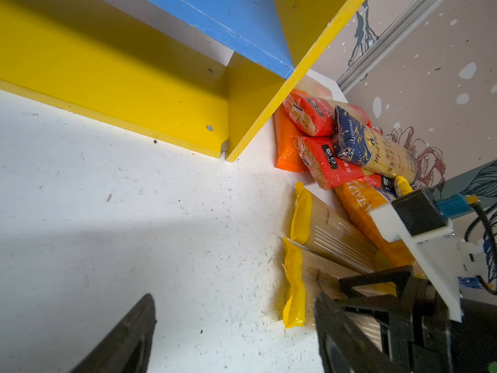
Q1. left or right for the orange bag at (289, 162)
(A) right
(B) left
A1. A

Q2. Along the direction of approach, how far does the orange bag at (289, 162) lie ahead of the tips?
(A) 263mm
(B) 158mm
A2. A

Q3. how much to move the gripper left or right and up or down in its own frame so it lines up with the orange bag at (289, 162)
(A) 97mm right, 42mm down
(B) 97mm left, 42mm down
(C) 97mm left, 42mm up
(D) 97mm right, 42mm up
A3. A

